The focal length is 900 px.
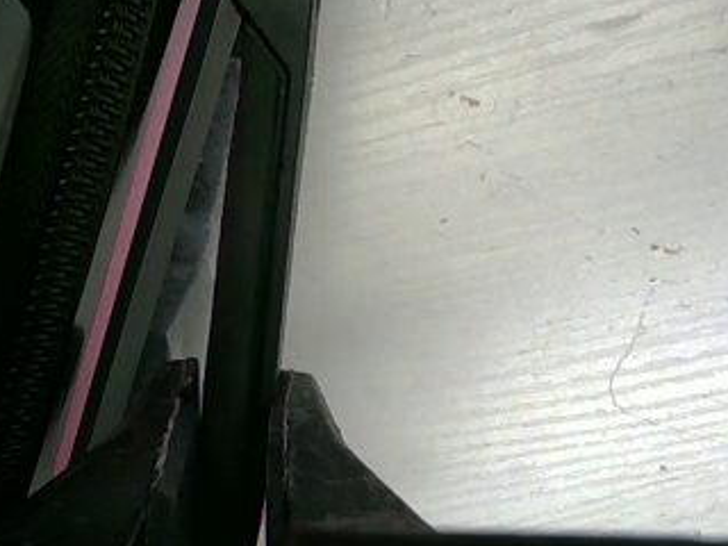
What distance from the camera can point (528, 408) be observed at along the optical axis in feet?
0.713

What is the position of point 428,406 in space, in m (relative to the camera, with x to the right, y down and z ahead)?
(0.015, 0.032, 0.218)

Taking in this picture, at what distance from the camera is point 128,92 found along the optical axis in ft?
0.400

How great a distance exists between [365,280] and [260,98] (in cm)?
10.0

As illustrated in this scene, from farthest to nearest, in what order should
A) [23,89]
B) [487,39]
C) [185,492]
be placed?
[487,39] > [23,89] > [185,492]

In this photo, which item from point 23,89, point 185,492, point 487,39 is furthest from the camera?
point 487,39

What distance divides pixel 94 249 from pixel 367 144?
0.099 metres

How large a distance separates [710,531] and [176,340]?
13.6 centimetres

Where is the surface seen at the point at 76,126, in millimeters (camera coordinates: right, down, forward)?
(-39, -20, 119)

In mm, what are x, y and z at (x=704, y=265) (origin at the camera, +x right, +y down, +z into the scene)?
(78, -2, 215)

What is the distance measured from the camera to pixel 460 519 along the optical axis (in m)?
0.219

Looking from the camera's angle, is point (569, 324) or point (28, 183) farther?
point (569, 324)

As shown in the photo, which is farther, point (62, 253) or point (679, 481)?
point (679, 481)

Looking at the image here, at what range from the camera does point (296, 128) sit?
4.82 inches

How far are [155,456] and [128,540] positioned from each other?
2.4 cm

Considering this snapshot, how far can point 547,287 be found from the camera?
0.216m

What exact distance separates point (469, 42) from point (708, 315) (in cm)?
8.5

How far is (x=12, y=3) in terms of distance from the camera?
3.75 inches

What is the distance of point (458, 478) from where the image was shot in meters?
0.218

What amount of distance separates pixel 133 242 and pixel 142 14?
0.035 m

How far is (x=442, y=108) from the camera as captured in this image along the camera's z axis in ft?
0.701

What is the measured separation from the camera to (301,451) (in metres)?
0.103

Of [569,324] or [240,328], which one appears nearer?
[240,328]
